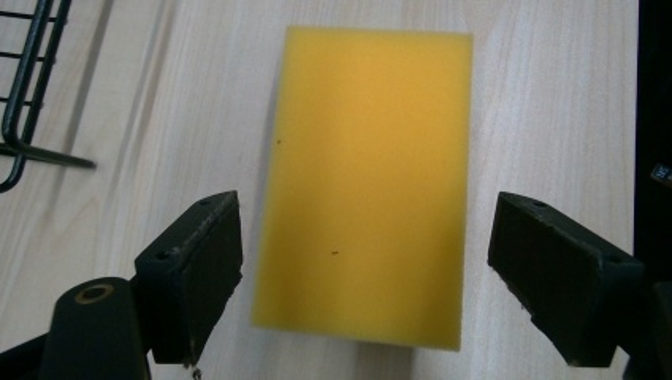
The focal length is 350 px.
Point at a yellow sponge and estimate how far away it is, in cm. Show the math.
Location: (365, 182)
Opposite edges: (355, 337), (384, 30)
Span in the image = √((384 - 355)² + (337 - 30)²) = 308 px
Actual span ≈ 10.9 cm
Depth = focal length × actual span / span in the image = 350 × 10.9 / 308 = 12.4 cm
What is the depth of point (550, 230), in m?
0.075
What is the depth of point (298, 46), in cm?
12.9
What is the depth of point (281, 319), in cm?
11.4
